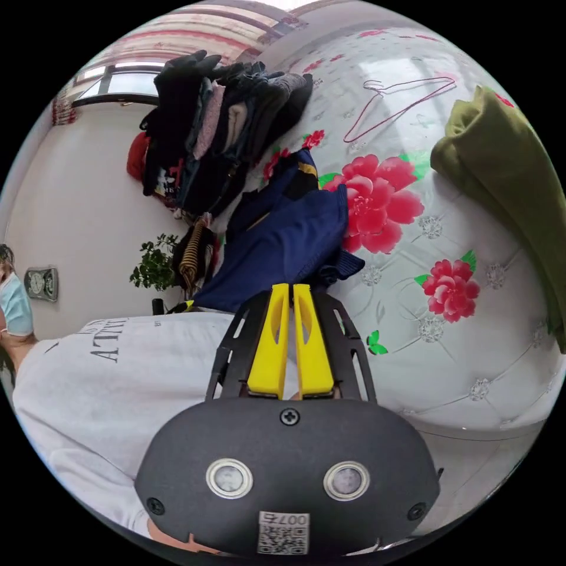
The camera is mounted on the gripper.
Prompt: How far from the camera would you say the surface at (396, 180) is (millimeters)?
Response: 192 mm

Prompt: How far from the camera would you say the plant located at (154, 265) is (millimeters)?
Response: 850 mm

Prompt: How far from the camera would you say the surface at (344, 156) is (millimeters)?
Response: 264 mm

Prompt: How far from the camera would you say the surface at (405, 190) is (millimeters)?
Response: 182 mm

